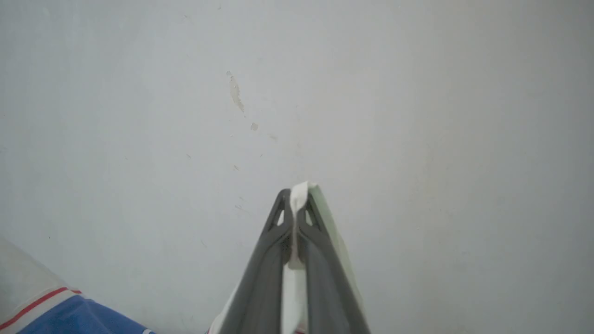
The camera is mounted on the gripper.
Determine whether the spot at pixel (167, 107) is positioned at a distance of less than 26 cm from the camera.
No.
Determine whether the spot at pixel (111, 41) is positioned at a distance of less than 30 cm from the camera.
No.
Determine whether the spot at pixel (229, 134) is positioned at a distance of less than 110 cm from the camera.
Yes.
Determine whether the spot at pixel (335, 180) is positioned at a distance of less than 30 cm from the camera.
No.
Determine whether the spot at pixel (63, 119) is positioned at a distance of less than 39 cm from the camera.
No.
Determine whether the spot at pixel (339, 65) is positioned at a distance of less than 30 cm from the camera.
No.
